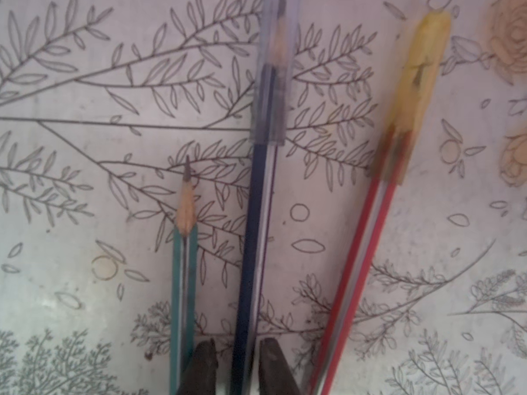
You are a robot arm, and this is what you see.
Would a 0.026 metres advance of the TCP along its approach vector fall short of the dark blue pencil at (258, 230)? Nope.
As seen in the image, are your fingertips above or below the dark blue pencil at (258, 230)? In the image, the fingertips are below the dark blue pencil at (258, 230).
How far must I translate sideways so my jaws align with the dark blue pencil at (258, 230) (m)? Looks like 0.006 metres right.
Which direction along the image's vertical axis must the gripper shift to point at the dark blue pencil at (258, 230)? The answer is up.
